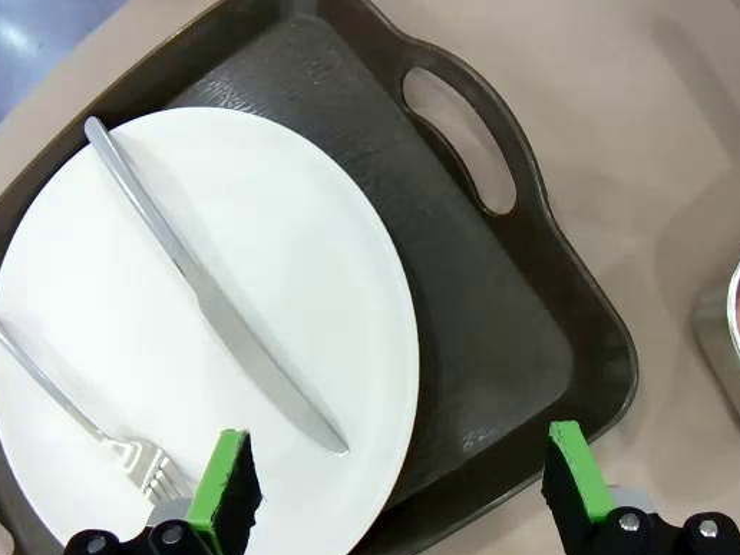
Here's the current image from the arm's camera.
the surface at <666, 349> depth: 21.9 centimetres.
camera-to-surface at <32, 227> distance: 26.2 centimetres.
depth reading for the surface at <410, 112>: 25.2 centimetres.
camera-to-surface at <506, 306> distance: 23.5 centimetres.
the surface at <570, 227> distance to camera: 23.5 centimetres.
